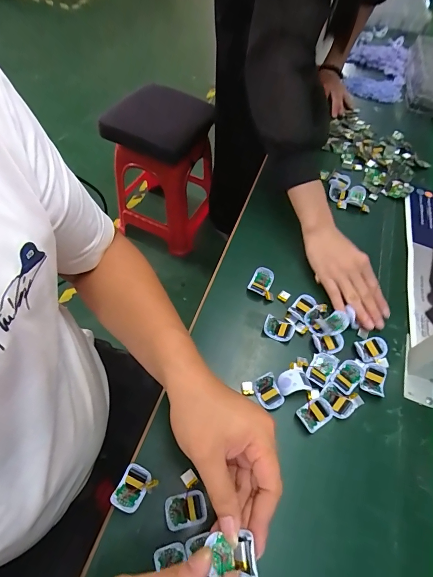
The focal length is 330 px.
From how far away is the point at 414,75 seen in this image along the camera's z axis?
2.947ft

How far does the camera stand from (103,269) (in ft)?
1.326

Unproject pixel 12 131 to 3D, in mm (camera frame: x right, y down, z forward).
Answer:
(-144, -110, 235)

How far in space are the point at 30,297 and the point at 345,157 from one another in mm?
678

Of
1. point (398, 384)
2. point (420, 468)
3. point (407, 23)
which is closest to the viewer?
point (420, 468)

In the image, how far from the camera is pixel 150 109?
1316mm

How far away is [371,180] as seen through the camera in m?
0.675

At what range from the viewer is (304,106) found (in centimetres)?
50.9

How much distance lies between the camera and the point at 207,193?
1585 millimetres

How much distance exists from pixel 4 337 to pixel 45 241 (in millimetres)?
84

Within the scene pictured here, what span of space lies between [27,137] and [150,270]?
0.192 metres

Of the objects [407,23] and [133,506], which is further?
[407,23]

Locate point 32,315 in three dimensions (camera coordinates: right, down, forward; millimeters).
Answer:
(-144, 21, 260)

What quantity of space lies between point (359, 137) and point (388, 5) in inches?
22.98

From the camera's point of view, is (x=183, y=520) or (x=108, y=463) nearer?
(x=183, y=520)

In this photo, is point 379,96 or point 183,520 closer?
point 183,520

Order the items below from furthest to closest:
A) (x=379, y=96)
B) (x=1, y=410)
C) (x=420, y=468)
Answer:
1. (x=379, y=96)
2. (x=420, y=468)
3. (x=1, y=410)

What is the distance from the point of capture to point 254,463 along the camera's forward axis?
0.869 feet

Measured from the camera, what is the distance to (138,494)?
0.361m

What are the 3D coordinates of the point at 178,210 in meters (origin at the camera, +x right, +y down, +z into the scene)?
(-0.151, -0.312, 1.333)

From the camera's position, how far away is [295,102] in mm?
493

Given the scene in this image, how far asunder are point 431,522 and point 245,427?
0.279 metres

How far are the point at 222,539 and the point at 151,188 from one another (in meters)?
1.613
